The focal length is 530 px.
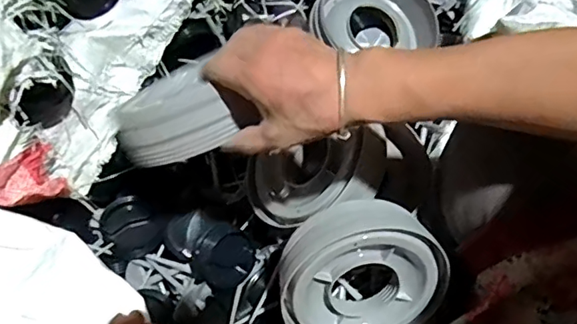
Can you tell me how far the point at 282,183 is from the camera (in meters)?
0.57

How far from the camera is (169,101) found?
44.6 cm

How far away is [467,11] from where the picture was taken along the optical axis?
783 mm

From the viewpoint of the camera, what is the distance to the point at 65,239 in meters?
0.50

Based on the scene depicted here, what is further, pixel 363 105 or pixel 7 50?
pixel 7 50

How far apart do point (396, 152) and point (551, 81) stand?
275mm

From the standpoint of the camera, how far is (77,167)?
0.57 meters

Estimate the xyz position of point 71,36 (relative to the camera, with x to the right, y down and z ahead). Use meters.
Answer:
(-0.237, -0.137, 0.573)

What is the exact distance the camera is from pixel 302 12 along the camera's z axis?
0.74 meters

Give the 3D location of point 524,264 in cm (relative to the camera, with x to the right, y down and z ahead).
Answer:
(19.8, 8.6, 44.0)

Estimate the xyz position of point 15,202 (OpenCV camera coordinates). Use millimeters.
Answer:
(-264, 39, 506)

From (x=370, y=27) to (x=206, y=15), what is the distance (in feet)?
0.74

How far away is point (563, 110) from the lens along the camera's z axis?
33.4cm

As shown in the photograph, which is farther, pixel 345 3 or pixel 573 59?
pixel 345 3

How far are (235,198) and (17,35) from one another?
291 mm

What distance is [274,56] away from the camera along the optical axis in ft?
1.22

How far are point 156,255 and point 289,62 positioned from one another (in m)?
0.34

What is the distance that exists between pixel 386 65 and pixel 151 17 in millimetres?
338

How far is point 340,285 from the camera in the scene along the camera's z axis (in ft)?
1.94

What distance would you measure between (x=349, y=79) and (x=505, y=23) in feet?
1.14

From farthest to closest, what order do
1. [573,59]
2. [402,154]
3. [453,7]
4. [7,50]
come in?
1. [453,7]
2. [402,154]
3. [7,50]
4. [573,59]

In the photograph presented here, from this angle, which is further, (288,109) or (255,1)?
(255,1)

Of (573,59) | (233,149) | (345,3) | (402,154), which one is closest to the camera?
(573,59)
